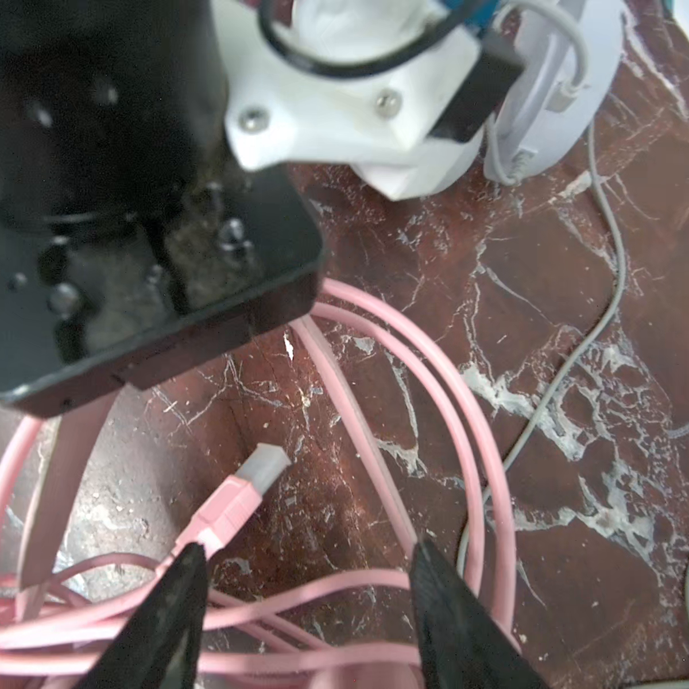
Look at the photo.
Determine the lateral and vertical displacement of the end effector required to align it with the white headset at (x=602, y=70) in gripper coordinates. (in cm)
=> right: 15.1 centimeters / up: 11.2 centimeters
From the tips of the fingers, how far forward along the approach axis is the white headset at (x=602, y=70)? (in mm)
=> 166 millimeters
